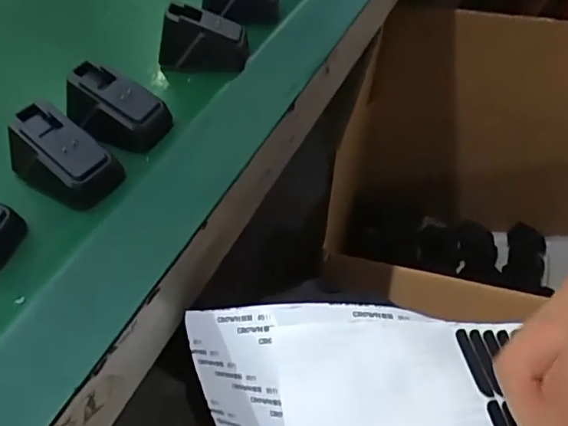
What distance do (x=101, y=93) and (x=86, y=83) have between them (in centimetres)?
1.2

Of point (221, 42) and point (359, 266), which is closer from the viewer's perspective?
point (221, 42)

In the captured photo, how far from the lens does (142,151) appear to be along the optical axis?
0.359 m

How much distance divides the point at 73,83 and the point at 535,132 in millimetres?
1034

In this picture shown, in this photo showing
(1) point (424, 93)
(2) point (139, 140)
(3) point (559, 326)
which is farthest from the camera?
(1) point (424, 93)

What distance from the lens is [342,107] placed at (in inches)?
20.23

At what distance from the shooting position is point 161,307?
1.014 ft

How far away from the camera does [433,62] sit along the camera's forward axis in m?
0.913

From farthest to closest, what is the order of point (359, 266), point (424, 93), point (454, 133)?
point (454, 133)
point (424, 93)
point (359, 266)

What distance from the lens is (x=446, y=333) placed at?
286mm

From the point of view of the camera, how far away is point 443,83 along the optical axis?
3.155 ft

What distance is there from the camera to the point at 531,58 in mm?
1018

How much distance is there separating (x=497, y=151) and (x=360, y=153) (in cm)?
32.3

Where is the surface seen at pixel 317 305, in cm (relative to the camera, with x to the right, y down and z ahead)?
(1.7, 4.8, 27.7)

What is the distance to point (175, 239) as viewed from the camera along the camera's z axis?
32.4cm

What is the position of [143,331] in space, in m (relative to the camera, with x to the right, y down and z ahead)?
(-0.079, 0.067, 0.299)

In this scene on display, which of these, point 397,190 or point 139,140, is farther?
point 397,190

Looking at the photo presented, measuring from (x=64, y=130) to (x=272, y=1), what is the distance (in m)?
0.245

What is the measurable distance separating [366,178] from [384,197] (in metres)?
0.066

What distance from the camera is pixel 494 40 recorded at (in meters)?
0.938

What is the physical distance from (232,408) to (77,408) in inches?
3.39

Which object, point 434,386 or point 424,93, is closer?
point 434,386

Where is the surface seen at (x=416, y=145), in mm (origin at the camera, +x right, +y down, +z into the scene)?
(255, -131, 1034)
